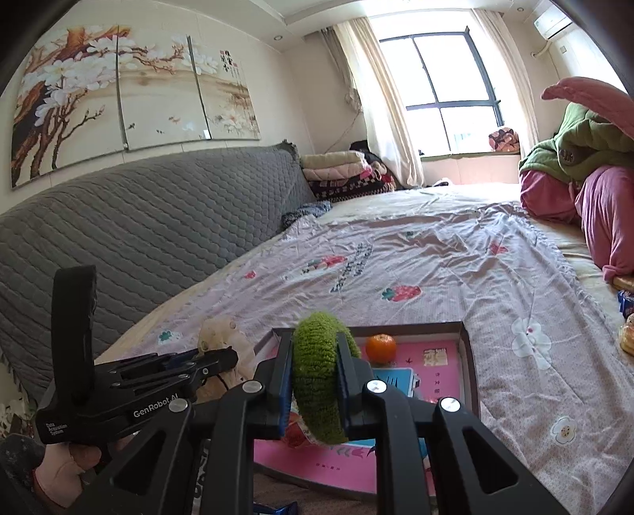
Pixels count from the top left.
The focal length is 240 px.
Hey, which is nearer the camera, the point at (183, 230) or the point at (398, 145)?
point at (183, 230)
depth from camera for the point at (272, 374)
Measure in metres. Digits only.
0.085
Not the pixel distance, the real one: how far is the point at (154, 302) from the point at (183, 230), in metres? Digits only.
0.317
